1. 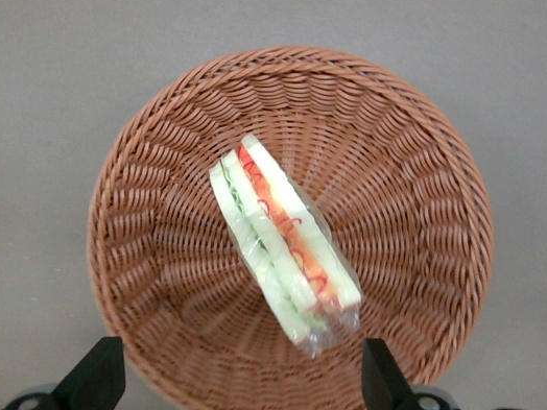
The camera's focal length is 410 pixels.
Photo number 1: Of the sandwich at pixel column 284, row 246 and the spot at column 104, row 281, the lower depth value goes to the sandwich at pixel column 284, row 246.
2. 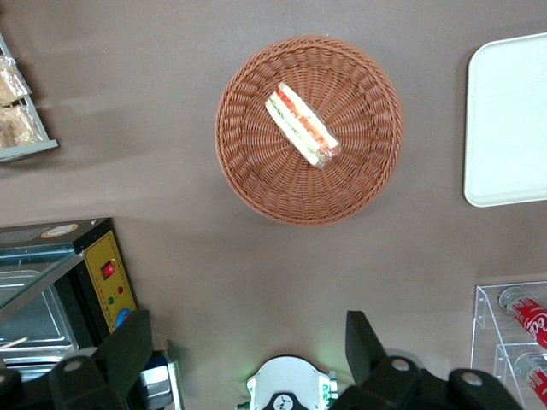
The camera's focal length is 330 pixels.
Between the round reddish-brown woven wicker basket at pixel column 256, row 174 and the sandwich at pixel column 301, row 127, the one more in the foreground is the sandwich.
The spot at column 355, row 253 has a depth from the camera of six hundred forty-two millimetres.
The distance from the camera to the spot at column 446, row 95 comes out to five hundred thirty-five millimetres.
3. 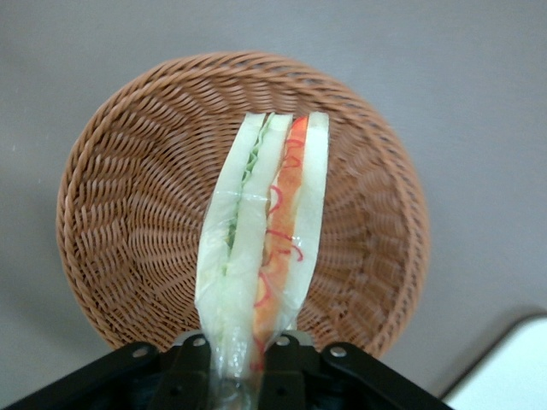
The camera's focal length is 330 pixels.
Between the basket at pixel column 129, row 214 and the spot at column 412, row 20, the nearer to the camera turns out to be the spot at column 412, row 20.
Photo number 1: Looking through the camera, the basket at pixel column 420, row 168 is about three hundred three millimetres away.
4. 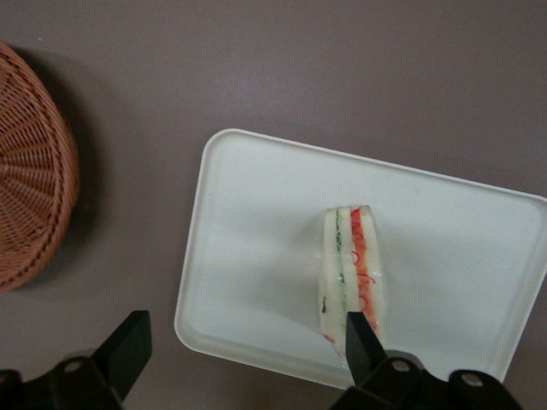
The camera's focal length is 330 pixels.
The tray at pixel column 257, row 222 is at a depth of three hundred seventy-four millimetres.
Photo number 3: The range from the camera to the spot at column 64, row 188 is two hundred fifty-eight millimetres.
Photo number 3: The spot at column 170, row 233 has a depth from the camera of three hundred four millimetres.
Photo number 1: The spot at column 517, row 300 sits three hundred forty-eight millimetres from the camera.
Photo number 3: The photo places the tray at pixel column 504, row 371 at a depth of three hundred twenty-six millimetres.
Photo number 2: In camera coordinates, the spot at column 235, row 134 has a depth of five hundred fifty-five millimetres.
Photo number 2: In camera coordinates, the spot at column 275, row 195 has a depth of five hundred ninety-one millimetres.
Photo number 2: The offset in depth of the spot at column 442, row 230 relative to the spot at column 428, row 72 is eighty-seven millimetres.
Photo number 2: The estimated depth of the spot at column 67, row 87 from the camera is five hundred seventy-five millimetres.
